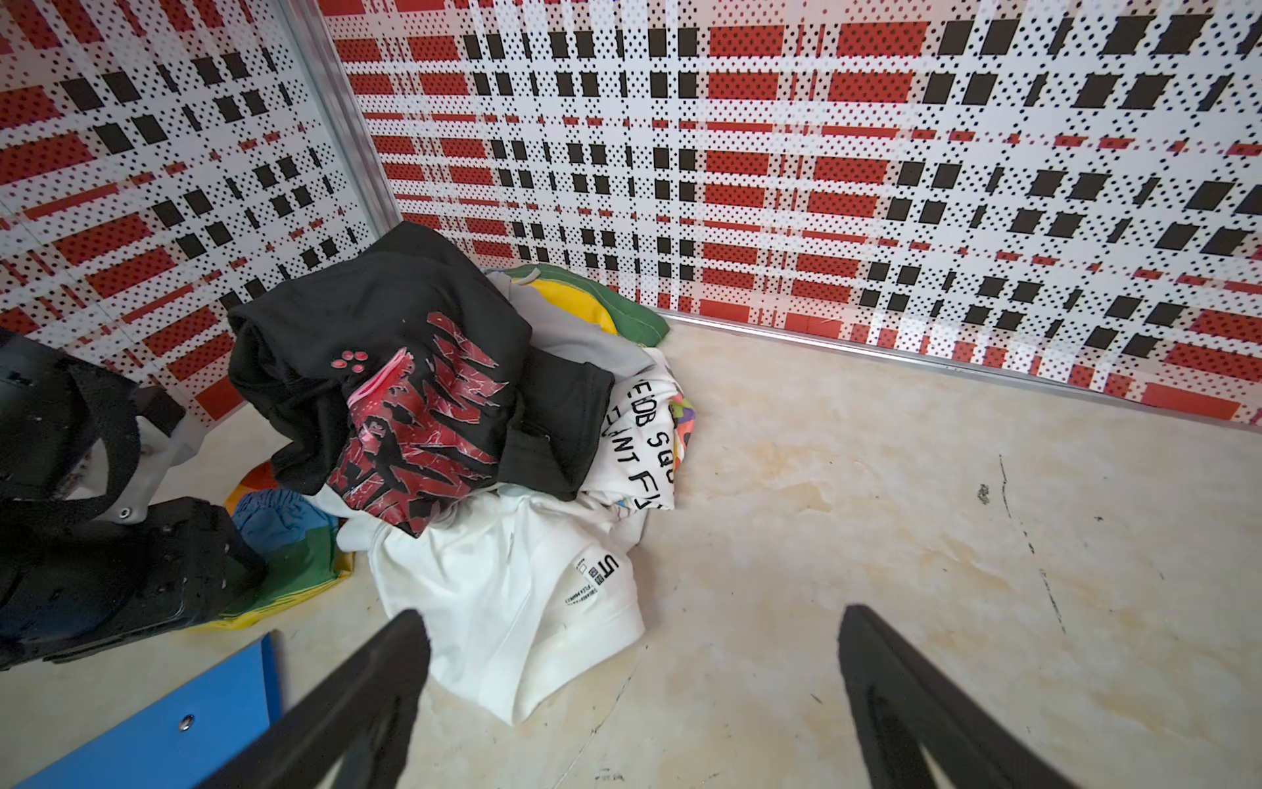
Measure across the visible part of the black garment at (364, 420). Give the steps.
Real span ≈ 19.1 cm
Edge pixels: (273, 465), (528, 340)
Apparent span = √((528 − 273)² + (465 − 340)²) = 284 px
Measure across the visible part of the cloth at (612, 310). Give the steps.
Real span ≈ 20.5 cm
Edge pixels: (517, 267), (665, 335)
Apparent span = √((665 − 517)² + (335 − 267)²) = 163 px
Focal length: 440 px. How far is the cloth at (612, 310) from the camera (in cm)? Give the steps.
Depth = focal length × real span ÷ apparent span = 440 × 20.5 ÷ 163 = 55.3 cm
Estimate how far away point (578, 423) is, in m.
0.32
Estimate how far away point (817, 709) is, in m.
0.27
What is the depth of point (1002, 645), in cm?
28.6
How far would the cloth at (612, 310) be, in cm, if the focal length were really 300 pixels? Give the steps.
Depth = focal length × real span ÷ apparent span = 300 × 20.5 ÷ 163 = 37.7 cm
